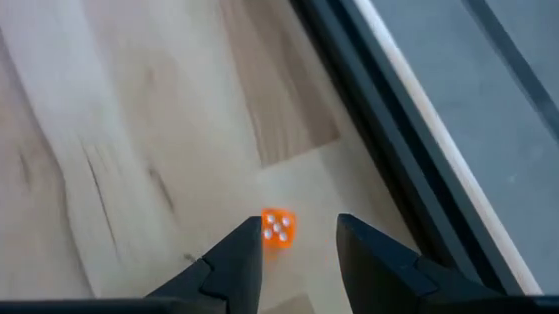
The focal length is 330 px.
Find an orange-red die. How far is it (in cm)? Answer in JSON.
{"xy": [278, 218], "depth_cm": 13.6}
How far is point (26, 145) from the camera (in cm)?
13.6
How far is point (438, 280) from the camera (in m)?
0.06
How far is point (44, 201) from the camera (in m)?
0.13
